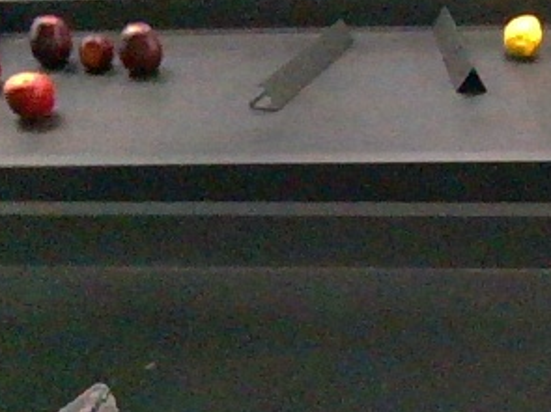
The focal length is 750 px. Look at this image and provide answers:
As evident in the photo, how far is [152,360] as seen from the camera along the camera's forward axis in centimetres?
72.8

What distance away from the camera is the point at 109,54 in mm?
1441

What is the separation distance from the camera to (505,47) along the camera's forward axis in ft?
4.67

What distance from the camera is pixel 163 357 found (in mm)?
730

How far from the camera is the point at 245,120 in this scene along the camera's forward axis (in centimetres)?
119.4

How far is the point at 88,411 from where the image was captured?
9.0 centimetres

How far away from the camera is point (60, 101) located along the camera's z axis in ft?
4.31
